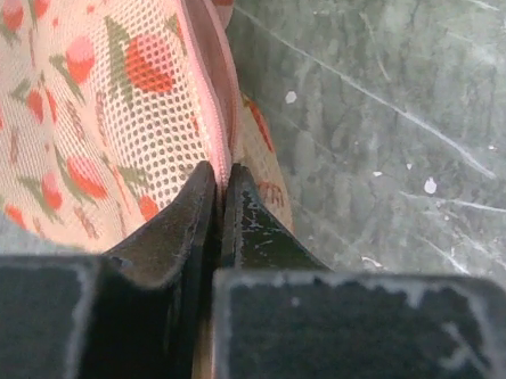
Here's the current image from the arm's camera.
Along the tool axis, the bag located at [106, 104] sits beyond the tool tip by 4.3 cm.
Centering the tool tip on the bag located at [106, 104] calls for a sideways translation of 4.9 cm to the left.
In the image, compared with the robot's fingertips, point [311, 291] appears lower.
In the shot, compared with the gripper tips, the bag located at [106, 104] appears higher.
